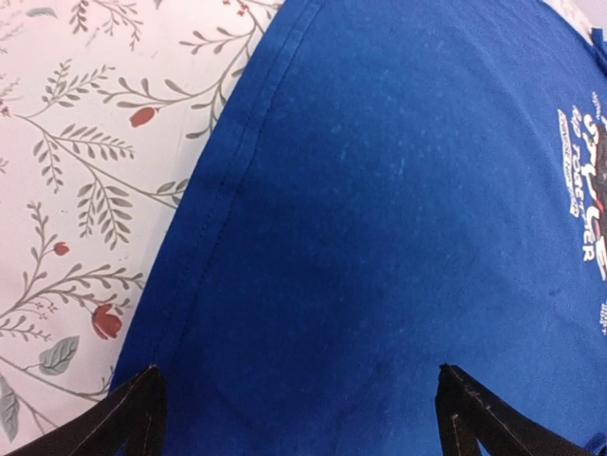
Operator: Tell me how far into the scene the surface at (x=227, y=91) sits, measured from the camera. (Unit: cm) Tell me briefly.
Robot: The estimated depth of the surface at (x=227, y=91) from the camera is 12.6 centimeters.
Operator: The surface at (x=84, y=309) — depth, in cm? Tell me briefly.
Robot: The distance from the camera to the surface at (x=84, y=309) is 9.7 centimeters.
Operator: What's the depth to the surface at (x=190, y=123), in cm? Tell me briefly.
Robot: The camera sees the surface at (x=190, y=123) at a depth of 11.9 centimeters.
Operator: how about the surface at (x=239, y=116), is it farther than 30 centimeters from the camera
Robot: No.
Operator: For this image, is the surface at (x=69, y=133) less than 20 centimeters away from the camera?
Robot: Yes.
